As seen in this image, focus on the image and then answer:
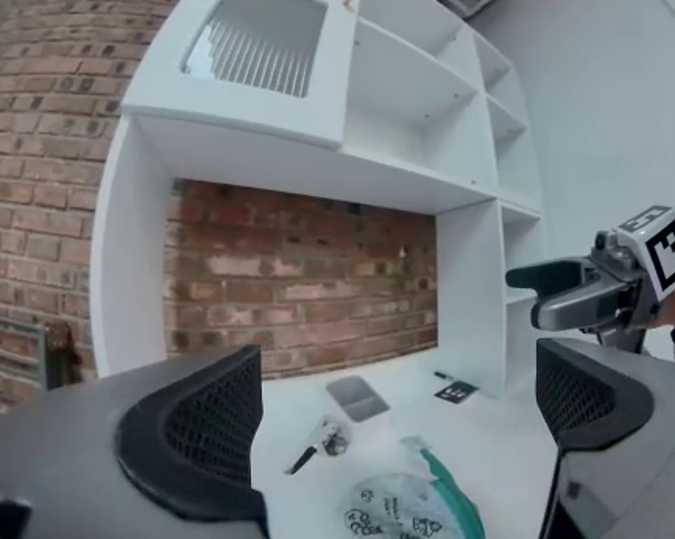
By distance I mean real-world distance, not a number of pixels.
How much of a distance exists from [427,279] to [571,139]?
776 millimetres

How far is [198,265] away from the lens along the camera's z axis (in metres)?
0.539

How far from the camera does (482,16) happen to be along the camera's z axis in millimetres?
733

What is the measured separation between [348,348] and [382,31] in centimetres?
79.4

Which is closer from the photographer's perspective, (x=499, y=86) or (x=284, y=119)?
(x=284, y=119)

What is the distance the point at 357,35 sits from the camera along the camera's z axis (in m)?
0.359

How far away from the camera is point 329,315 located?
0.656m

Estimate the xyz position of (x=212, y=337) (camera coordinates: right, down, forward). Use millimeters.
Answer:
(-293, 161, 552)

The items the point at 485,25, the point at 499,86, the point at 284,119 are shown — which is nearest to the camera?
the point at 284,119

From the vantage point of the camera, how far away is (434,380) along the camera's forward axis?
2.032 feet

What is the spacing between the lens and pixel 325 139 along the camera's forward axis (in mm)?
300

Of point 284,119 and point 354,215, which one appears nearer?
point 284,119

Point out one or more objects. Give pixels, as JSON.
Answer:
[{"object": "zipper pouch", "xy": [410, 517]}]

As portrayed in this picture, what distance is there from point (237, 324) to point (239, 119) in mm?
455

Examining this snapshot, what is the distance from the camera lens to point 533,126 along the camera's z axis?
0.627 metres

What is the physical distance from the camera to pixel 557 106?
1.700ft

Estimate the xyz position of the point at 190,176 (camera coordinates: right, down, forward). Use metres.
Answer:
(-0.313, -0.178, 0.454)

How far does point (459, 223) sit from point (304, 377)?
0.561 meters
